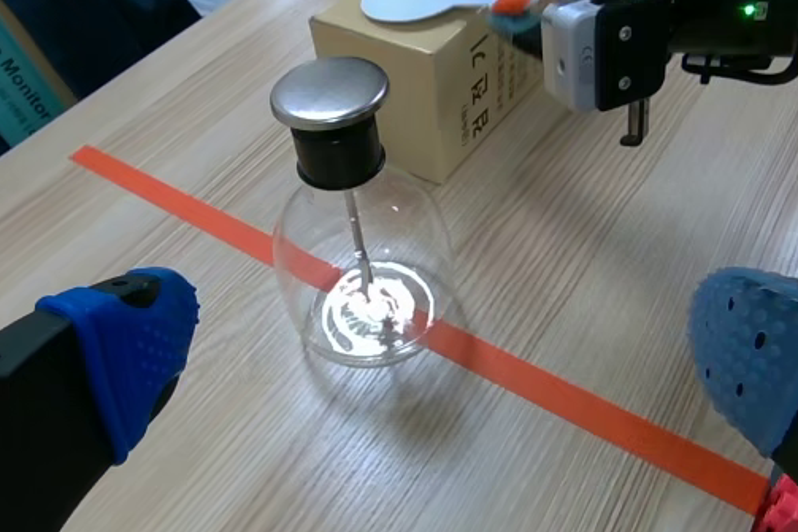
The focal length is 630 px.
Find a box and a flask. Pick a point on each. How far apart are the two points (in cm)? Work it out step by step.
Box: pixel (459, 78), depth ≈ 38.4 cm
Flask: pixel (364, 261), depth ≈ 29.3 cm
Difference across the image ≈ 12.6 cm
Depth difference = 38.4 - 29.3 = 9.1 cm
Straight-line distance = sqrt(difference across the image^2 + depth difference^2) = sqrt(12.6^2 + 9.1^2) = 15.5 cm
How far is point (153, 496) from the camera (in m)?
0.314
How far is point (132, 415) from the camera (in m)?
0.095
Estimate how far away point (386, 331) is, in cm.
32.5
